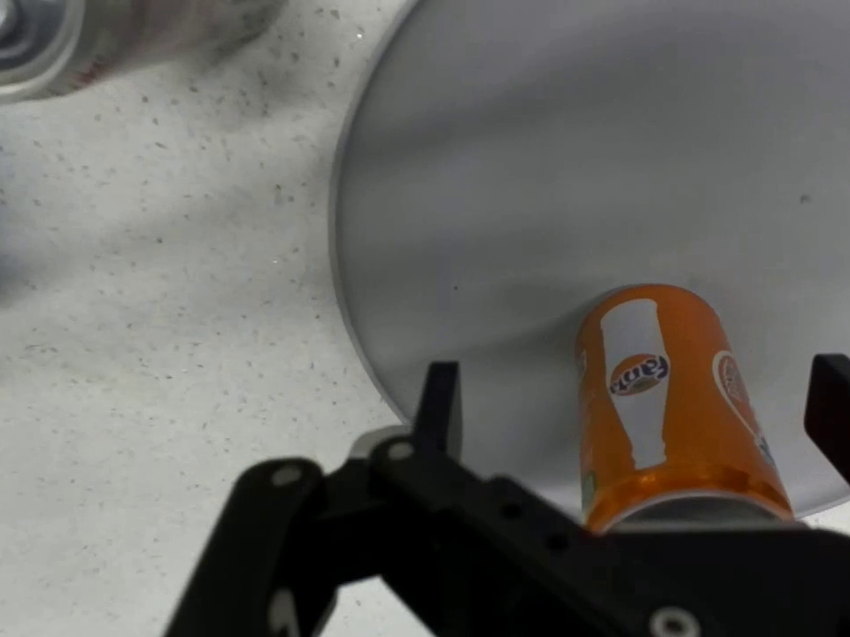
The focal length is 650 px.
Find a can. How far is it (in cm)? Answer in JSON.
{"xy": [671, 398], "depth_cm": 18.7}
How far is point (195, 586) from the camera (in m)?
0.082
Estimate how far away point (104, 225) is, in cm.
24.9
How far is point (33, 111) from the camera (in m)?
0.228
